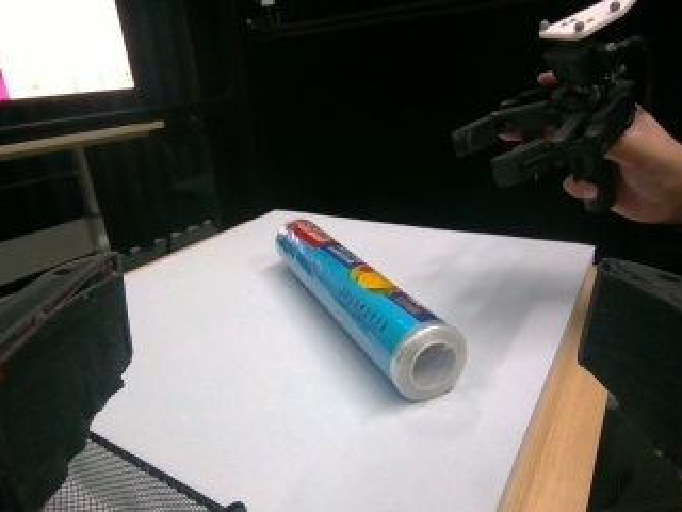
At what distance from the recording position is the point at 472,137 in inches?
16.95

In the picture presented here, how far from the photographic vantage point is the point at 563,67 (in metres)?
0.380

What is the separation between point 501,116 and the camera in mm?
428

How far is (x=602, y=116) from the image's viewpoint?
0.352m

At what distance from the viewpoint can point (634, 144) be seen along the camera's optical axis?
0.377 metres

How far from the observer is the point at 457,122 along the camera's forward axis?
1122 mm

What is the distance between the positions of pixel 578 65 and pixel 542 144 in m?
0.071

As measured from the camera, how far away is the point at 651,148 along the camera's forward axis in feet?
1.244

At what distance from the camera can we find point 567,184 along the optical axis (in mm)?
431

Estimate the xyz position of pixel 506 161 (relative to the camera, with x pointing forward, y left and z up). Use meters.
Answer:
(0.355, -0.123, 0.071)

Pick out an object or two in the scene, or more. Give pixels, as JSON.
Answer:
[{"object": "roll", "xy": [361, 306]}]

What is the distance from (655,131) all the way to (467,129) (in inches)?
5.66

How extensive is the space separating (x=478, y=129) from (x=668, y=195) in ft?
0.540

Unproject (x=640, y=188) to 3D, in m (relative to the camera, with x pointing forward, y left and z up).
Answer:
(0.406, -0.253, 0.057)
